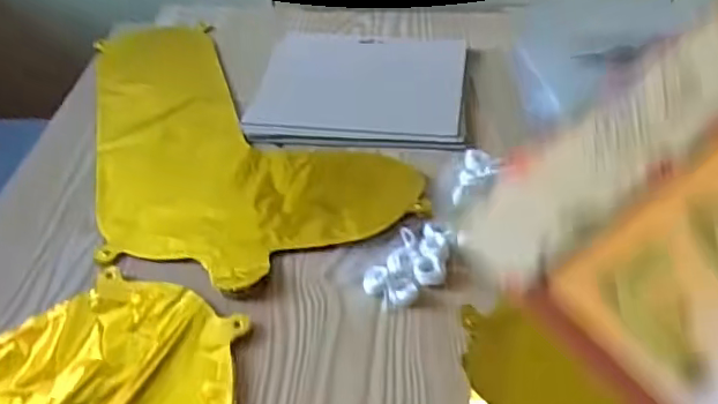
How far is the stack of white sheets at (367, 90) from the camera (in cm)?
62.5
